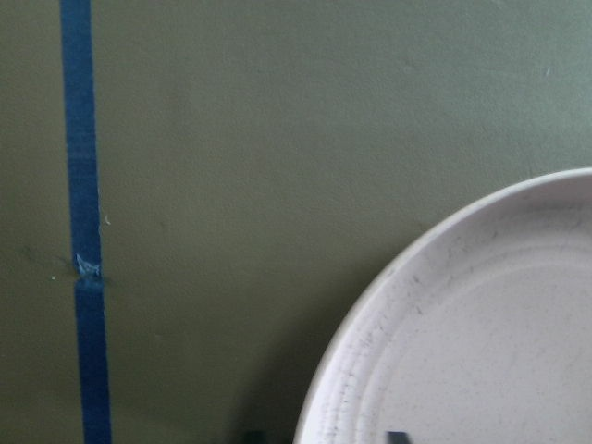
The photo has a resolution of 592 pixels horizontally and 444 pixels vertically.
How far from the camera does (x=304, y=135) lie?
160 mm

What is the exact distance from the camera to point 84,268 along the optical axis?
0.497 feet

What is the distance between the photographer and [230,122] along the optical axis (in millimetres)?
155

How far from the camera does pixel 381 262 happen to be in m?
0.169

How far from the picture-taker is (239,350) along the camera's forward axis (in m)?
0.163

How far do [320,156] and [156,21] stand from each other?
0.243 feet

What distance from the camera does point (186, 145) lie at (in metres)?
0.154

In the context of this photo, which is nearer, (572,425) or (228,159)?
(228,159)

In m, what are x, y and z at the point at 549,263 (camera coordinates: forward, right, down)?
(0.170, 0.101, 0.015)

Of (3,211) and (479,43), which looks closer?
(3,211)

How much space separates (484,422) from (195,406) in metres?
0.114

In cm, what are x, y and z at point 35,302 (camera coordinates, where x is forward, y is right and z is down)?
(15.0, -9.1, 2.7)

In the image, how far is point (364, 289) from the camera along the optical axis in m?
0.169

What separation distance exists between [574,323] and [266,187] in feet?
0.449

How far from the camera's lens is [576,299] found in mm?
174

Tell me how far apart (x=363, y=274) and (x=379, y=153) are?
4.7 cm

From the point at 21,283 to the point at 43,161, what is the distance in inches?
1.69

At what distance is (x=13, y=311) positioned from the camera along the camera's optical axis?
14.9cm

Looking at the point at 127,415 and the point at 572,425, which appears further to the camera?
the point at 572,425

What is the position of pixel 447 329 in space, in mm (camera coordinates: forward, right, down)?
(167, 58, 41)

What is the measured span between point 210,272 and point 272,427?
66mm
